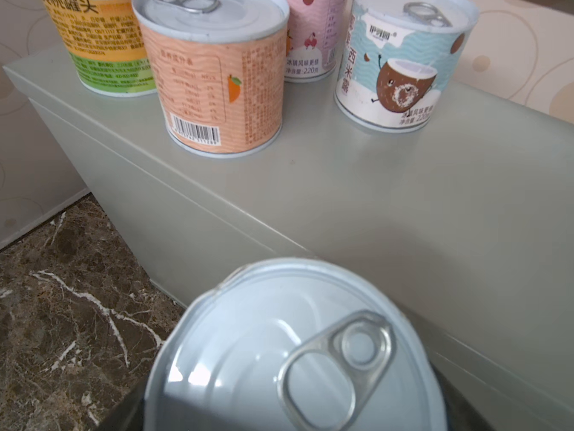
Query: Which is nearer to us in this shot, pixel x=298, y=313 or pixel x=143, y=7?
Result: pixel x=298, y=313
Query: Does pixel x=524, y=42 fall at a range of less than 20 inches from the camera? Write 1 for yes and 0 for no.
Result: 1
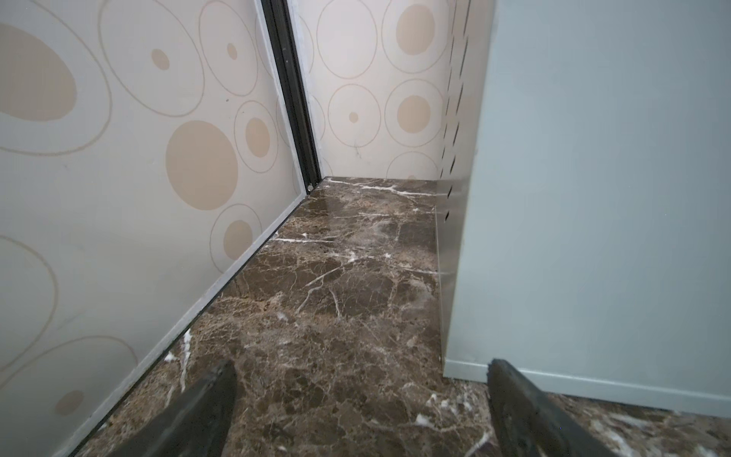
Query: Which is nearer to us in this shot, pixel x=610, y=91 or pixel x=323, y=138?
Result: pixel x=610, y=91
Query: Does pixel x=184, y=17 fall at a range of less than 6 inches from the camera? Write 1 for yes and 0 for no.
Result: 0
